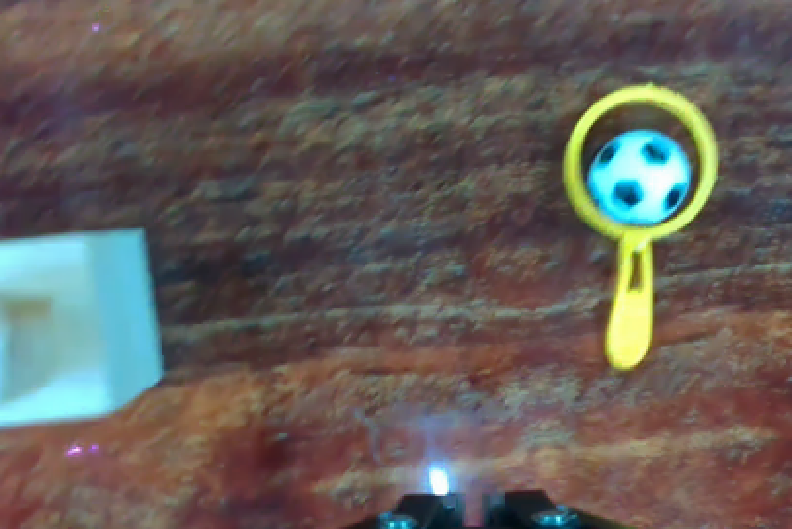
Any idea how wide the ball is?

3.9 cm

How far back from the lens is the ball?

34.2 cm

